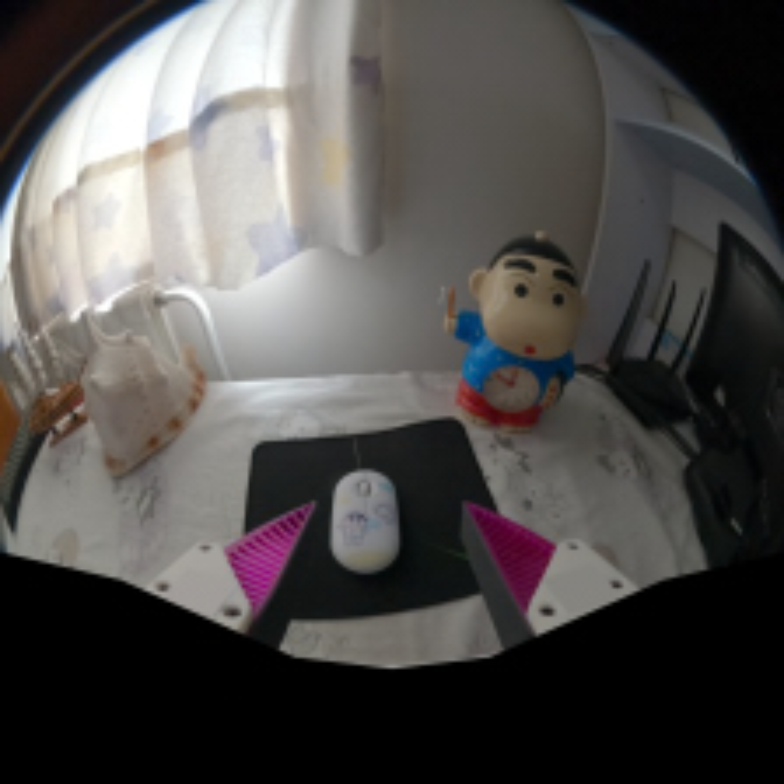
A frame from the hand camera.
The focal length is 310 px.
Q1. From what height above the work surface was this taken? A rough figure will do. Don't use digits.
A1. Twenty-seven centimetres.

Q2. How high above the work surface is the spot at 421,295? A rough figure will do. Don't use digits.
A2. Two centimetres.

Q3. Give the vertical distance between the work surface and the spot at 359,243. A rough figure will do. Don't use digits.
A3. Fifteen centimetres.

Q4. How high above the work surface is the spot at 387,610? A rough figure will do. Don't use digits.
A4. Zero centimetres.

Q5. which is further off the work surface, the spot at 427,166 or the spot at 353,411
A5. The spot at 427,166.

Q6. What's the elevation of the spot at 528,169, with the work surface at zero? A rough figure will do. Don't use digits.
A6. Thirty-one centimetres.

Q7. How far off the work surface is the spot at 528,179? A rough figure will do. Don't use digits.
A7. Twenty-nine centimetres.

